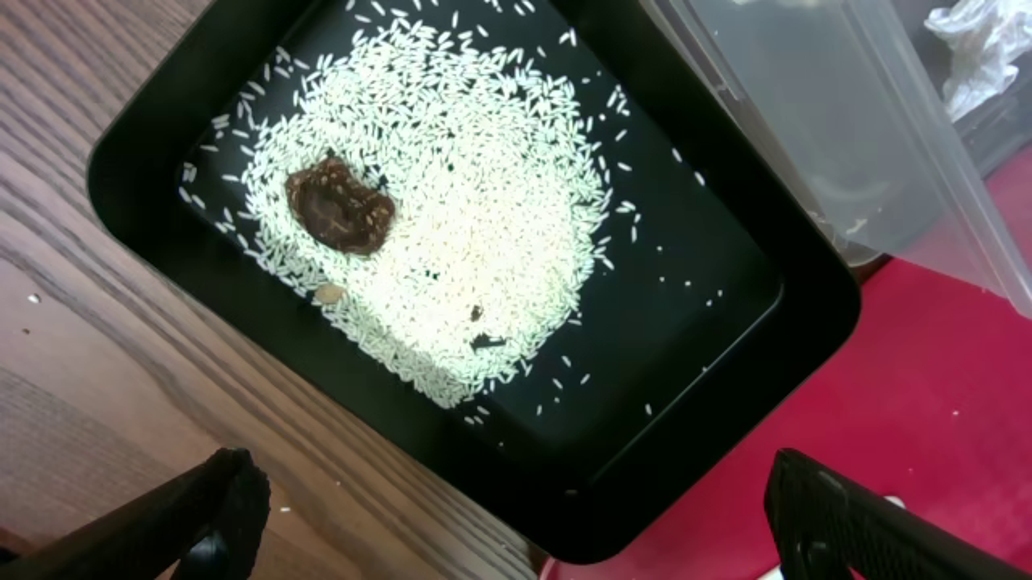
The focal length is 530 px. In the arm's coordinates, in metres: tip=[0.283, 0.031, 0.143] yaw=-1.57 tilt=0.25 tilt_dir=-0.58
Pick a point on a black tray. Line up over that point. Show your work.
Black tray: at (700, 352)
Spot straight below the gripper: (470, 284)
Error right in the image ≈ 0.118 m
Error up in the image ≈ -0.039 m
Image right, in the arm's axes = (cos(yaw), sin(yaw)) = (cos(-1.57), sin(-1.57)) = (0.001, -1.000)
Image up, in the arm's axes = (-sin(yaw), cos(yaw)) = (1.000, 0.001)
Move = error right × image right + error up × image up = 0.118 × (0.001, -1.000) + (-0.039) × (1.000, 0.001) = (-0.039, -0.118) m
Target = tip + move = (0.283, 0.031) + (-0.039, -0.118) = (0.244, -0.087) m
Distance to move = √((-0.039)² + (-0.118)²) = 0.124 m
Lined up before the move (within 0.02 m)? 0.124 ≥ 0.02, so no
